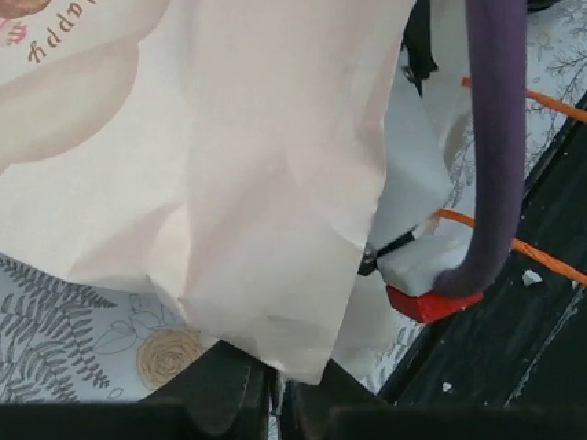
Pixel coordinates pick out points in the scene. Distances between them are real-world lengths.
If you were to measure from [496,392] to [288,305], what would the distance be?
30.2cm

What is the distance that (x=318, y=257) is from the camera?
0.09 m

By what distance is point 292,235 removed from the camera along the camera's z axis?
9.3cm

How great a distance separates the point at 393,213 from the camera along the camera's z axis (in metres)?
0.13

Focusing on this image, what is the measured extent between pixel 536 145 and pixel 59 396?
332 millimetres

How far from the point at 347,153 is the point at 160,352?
0.24m

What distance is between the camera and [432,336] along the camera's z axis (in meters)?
0.34

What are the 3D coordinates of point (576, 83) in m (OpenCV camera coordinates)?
(0.190, -0.092, 0.369)

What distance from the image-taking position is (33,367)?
0.29 meters

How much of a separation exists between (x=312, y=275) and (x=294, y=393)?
20mm

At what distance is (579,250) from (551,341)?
2.51 inches

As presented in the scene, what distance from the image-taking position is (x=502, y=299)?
35.2 centimetres

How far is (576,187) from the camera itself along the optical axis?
0.37 metres

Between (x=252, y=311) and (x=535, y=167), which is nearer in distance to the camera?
(x=252, y=311)

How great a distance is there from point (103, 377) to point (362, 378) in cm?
15.0

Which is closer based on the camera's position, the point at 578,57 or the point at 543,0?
the point at 543,0

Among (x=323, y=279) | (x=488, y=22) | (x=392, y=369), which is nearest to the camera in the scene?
(x=488, y=22)

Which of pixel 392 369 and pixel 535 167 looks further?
pixel 535 167

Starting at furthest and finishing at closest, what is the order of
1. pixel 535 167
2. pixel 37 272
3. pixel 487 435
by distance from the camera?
pixel 535 167 > pixel 37 272 > pixel 487 435

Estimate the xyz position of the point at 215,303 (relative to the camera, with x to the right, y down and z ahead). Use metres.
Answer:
(-0.014, 0.015, 0.094)

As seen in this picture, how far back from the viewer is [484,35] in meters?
0.07

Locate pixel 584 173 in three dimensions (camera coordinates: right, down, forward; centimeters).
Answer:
(19.6, -3.1, 36.8)

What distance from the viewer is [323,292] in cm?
9.1
